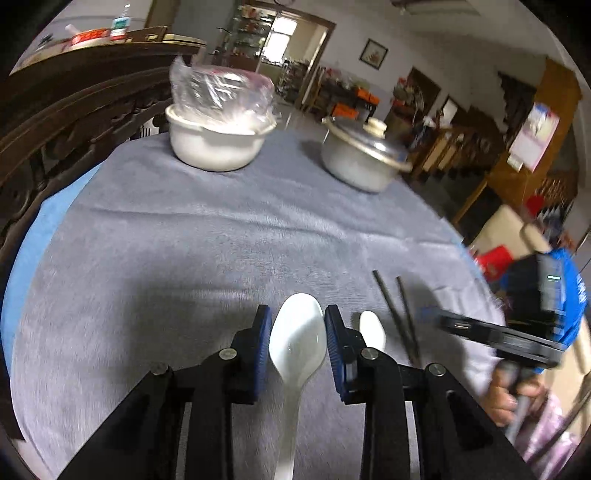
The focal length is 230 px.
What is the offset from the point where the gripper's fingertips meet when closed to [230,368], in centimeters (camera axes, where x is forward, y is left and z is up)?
(-5.8, 2.3, -0.7)

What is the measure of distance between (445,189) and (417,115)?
2852 mm

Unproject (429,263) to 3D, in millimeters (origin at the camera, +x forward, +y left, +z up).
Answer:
(366, -247, -18)

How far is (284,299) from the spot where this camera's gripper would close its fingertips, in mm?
89

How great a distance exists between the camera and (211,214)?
0.844 feet

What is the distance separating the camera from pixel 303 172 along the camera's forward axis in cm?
41.2

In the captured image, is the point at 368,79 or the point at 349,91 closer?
the point at 349,91

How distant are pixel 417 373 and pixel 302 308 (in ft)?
0.239

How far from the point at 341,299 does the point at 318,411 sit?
123mm

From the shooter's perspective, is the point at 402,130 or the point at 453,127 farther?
the point at 402,130

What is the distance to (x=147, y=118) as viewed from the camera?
0.410 meters

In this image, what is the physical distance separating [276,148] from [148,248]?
0.359 m

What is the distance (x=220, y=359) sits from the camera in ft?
0.245

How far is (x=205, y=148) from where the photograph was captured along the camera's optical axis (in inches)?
10.89

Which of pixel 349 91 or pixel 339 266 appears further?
pixel 349 91

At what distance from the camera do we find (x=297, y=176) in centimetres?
39.3

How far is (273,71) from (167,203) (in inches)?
190.37

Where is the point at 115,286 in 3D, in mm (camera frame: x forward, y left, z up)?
(156, 162, -30)

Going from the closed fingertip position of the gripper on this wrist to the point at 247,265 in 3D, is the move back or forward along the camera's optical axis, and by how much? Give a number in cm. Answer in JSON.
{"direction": "forward", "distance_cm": 9.8}

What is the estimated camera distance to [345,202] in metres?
0.388

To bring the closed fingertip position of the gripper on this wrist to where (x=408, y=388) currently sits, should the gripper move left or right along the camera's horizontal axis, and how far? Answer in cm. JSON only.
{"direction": "right", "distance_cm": 4.0}

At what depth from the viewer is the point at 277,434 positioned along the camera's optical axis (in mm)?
131

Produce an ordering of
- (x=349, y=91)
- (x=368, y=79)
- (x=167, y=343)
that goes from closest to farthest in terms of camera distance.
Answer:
(x=167, y=343) < (x=349, y=91) < (x=368, y=79)

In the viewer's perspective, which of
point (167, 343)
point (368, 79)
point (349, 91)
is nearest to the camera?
point (167, 343)

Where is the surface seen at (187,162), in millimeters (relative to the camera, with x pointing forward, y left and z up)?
(302, 166, 141)

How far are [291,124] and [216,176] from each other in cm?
296.0

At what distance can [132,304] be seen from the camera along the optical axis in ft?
0.509
